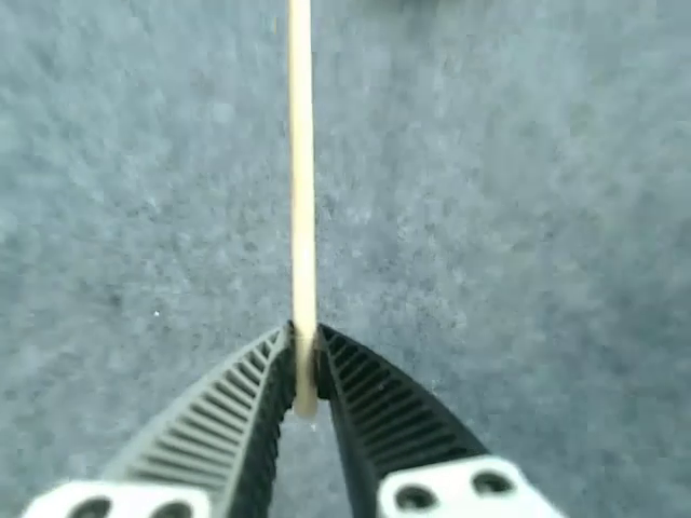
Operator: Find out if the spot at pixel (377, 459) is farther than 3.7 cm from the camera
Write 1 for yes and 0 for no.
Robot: 1
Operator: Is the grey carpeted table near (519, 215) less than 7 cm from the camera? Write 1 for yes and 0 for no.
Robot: 0
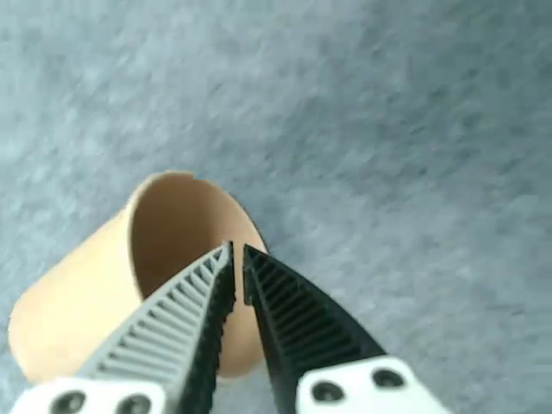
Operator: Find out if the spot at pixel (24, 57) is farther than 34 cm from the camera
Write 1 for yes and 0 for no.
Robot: 0
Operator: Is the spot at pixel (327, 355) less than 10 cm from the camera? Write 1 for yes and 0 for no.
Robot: 1
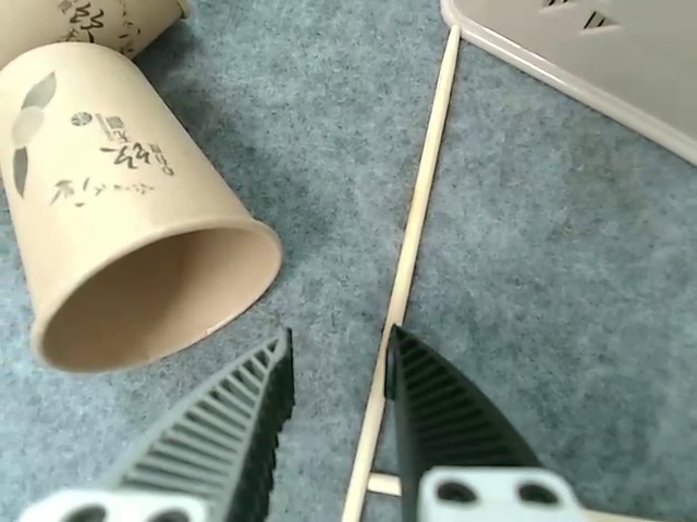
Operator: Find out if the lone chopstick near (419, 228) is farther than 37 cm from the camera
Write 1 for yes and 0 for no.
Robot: 0
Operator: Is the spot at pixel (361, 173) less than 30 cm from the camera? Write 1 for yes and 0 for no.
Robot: 1
